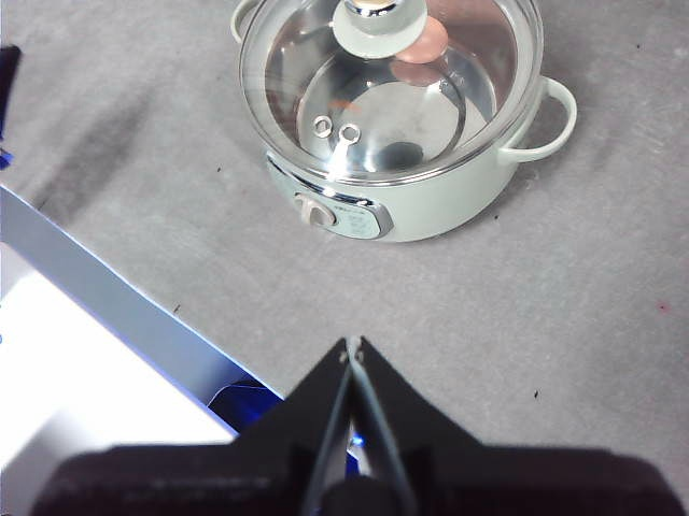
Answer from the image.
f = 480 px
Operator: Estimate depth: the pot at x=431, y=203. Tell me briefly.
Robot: 0.379 m.
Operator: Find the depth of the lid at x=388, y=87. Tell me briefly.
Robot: Maybe 0.502 m.
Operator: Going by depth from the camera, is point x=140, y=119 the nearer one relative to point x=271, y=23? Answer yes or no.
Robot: no
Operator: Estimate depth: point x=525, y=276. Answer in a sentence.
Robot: I'd estimate 0.445 m.
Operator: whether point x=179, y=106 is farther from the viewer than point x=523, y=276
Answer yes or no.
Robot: yes
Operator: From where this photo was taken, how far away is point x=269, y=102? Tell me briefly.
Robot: Around 0.409 m.
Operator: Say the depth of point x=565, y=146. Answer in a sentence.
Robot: The camera is 0.480 m from point x=565, y=146.
